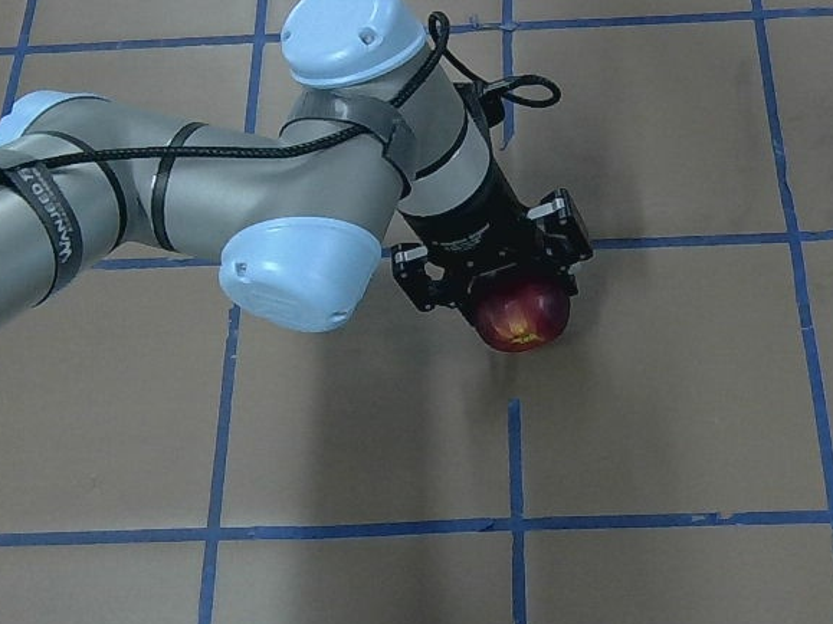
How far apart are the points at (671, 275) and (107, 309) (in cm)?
49.1
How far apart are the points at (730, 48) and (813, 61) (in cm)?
7.8
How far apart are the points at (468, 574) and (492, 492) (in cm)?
6.5
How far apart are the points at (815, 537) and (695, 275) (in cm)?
23.3
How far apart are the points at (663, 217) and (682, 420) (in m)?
0.19
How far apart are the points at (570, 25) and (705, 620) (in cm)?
55.8
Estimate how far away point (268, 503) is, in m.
0.80
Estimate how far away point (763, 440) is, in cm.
80.1
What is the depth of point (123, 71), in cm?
98.7
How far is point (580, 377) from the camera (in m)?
0.83
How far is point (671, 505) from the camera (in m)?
0.79
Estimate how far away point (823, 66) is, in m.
0.94
